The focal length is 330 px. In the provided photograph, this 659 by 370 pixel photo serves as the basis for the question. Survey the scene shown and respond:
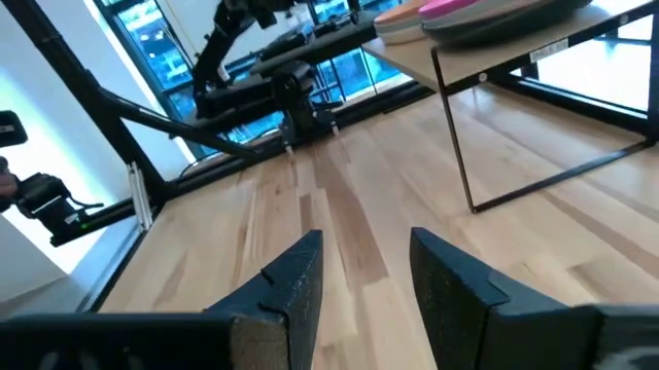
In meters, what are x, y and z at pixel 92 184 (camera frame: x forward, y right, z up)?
(2.842, -2.088, 0.010)

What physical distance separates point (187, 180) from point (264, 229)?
0.366 m

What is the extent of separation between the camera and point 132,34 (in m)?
2.981

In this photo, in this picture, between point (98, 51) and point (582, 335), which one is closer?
point (582, 335)

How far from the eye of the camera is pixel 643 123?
36.5 cm

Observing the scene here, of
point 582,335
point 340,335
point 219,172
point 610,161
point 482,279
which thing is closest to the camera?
point 582,335

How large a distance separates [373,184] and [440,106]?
10.00 inches

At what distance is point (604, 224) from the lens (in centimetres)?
29.3

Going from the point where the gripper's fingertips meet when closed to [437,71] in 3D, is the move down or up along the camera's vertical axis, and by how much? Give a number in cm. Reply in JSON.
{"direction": "up", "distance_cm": 12.0}

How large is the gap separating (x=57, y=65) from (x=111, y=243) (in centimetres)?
34.1

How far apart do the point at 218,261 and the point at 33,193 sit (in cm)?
54.2

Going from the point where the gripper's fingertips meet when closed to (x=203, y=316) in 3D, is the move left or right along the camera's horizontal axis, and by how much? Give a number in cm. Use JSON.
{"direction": "left", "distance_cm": 2.5}

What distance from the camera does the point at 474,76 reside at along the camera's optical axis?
11.85 inches

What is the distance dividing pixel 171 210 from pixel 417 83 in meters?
0.600

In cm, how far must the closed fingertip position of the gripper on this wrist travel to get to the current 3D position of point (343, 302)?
23.9

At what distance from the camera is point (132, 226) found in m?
0.688

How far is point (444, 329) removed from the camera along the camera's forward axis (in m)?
0.079

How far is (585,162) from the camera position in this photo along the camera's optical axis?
36.7 centimetres

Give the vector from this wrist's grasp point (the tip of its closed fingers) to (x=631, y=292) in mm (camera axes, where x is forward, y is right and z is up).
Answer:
(130, 203, -59)

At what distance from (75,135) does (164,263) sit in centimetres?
294.5

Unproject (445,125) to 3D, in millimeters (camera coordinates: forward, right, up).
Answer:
(565, 186, 101)

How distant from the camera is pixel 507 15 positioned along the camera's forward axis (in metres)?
0.302

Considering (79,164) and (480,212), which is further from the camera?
(79,164)

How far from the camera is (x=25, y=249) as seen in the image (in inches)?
80.45

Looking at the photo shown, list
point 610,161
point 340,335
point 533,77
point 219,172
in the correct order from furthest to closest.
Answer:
1. point 219,172
2. point 533,77
3. point 610,161
4. point 340,335

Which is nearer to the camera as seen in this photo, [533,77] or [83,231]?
[533,77]

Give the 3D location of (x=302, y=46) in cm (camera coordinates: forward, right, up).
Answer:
(100.3, -10.0, 41.9)
